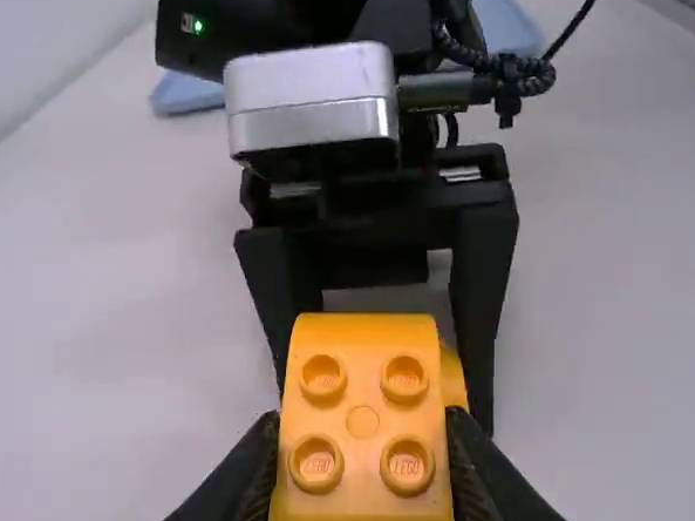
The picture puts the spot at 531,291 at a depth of 8 inches.
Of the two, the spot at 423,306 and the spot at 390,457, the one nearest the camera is the spot at 390,457.
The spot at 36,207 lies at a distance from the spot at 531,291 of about 14 inches.
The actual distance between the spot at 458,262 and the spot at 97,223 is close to 11 inches.
